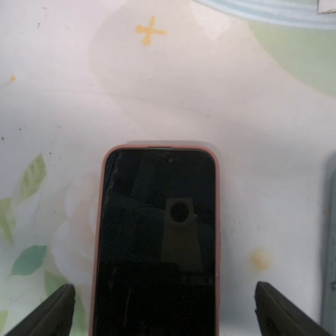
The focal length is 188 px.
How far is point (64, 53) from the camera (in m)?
0.146
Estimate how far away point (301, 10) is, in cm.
13.7
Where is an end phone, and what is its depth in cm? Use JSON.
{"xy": [158, 233], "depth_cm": 11.6}
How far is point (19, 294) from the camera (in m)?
0.122
